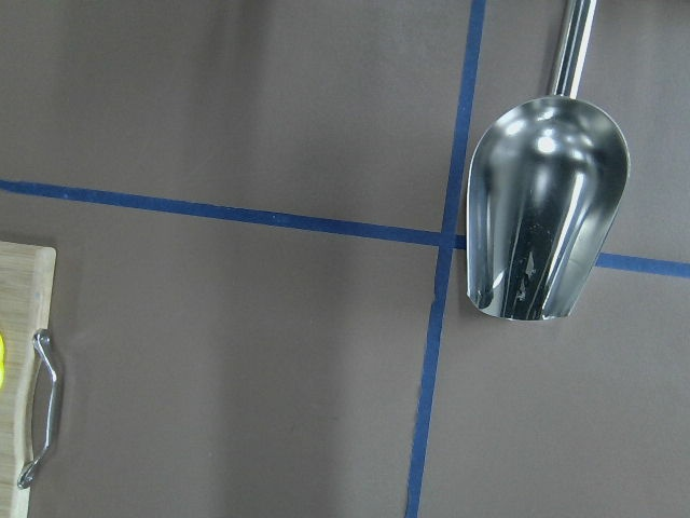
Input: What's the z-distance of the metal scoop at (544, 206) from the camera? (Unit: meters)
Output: 0.324m
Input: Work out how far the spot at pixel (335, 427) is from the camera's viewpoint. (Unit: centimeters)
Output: 36.3cm
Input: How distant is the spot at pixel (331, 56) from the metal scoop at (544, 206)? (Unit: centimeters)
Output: 18.5cm
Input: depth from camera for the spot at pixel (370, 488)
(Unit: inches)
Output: 14.2in
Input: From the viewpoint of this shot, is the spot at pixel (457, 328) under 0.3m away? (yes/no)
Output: no
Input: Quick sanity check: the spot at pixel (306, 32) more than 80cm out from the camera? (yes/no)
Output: no
